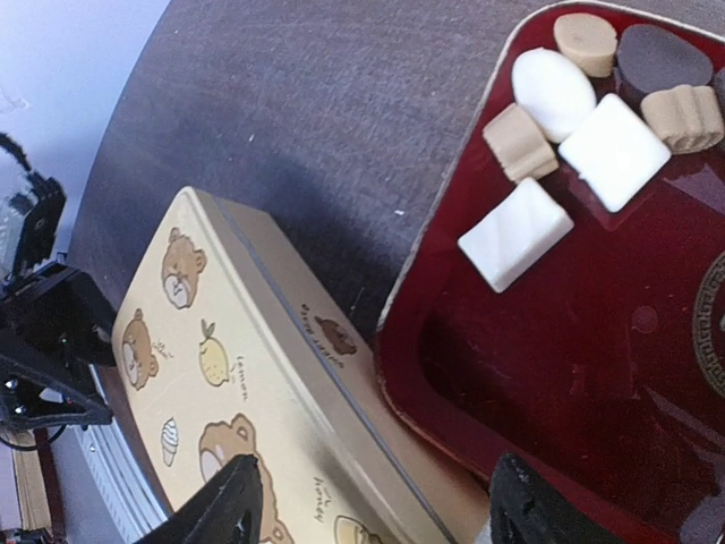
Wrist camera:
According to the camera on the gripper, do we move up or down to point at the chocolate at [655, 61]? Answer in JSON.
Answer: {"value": "up"}
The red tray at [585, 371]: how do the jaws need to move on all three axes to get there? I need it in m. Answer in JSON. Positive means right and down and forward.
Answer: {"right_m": 0.070, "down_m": -0.012, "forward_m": 0.025}
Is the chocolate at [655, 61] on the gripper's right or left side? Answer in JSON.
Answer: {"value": "right"}
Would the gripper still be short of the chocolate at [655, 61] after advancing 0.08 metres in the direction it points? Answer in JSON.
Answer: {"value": false}
